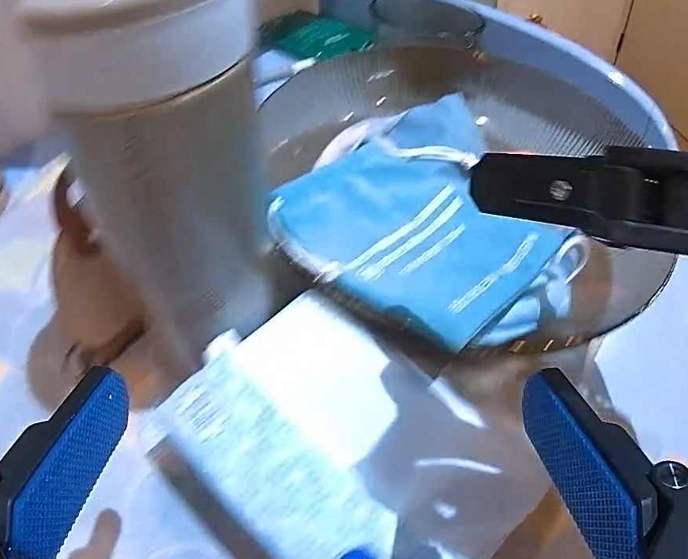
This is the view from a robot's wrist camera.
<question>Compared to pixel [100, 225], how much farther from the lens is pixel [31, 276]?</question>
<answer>The gap is 0.125 meters.</answer>
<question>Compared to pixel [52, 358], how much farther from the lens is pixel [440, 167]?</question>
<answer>The gap is 0.047 meters.</answer>
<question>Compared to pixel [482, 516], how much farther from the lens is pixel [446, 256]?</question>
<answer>The gap is 0.070 meters.</answer>
